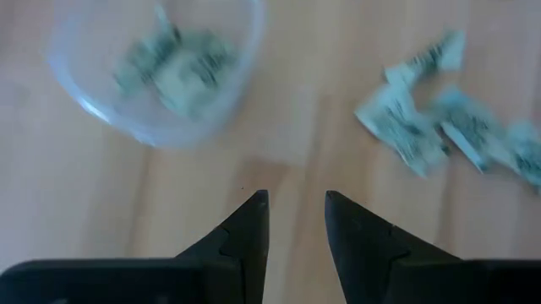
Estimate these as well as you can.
Q: Does pixel column 271, row 105 sit beyond the 3 inches mark from the camera?
A: yes
Q: Please verify whether the lens is less than 10 inches from pixel column 312, row 192.
A: yes
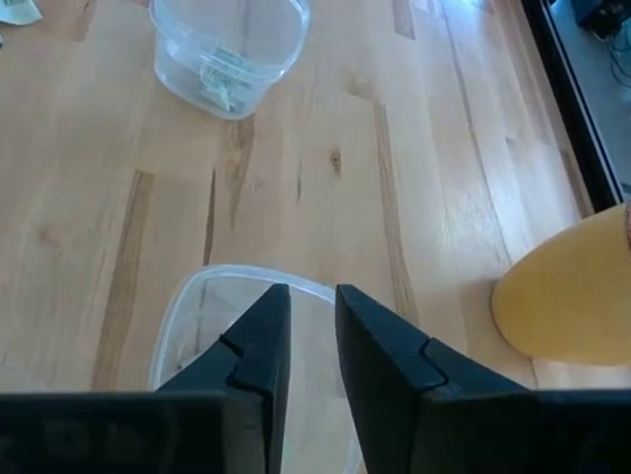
Q: Does pixel column 463, row 360 sit beyond the 7 inches mark from the camera?
A: no
Q: Please verify whether the lens is less than 20 inches from pixel column 87, row 49.
A: yes
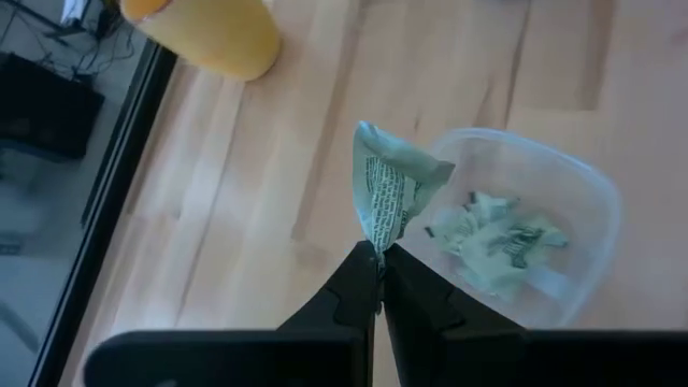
Q: Does pixel column 273, row 260 sit beyond the 20 inches mark from the camera?
A: no
Q: Please verify whether the lens is less than 4.4 inches from pixel column 493, row 198.
A: no
